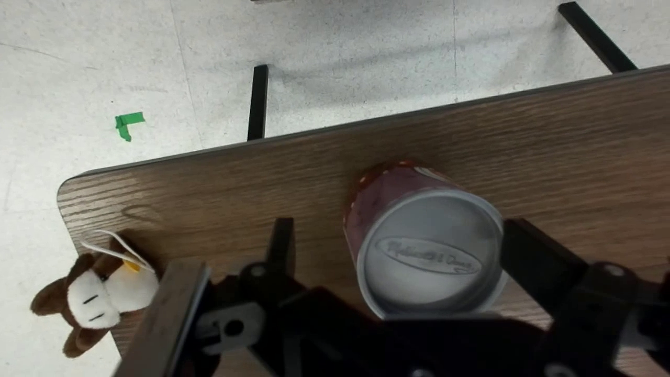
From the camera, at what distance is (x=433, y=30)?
2.977 feet

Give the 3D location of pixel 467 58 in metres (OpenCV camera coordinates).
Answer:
(0.319, -0.313, 0.923)

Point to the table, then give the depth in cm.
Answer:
[209,193], 22.8 cm

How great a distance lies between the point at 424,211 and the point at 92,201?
200 mm

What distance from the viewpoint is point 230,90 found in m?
0.986

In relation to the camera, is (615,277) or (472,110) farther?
(472,110)

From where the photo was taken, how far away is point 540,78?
0.925 m

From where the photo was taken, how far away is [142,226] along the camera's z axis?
23.8 centimetres

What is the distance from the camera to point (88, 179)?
23.2cm

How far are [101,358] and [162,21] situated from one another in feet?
3.489

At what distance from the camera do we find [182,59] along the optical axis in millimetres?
967

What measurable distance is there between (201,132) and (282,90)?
0.808ft

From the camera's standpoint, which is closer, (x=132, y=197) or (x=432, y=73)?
(x=132, y=197)

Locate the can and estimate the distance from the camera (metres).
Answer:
[430,256], 0.166 metres

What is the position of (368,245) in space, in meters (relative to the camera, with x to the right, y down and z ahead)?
(0.015, 0.024, 0.161)

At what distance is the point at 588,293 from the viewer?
0.095 m

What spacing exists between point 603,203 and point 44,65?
1.217m

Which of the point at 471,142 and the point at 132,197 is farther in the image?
the point at 132,197

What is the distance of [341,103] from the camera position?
980 millimetres
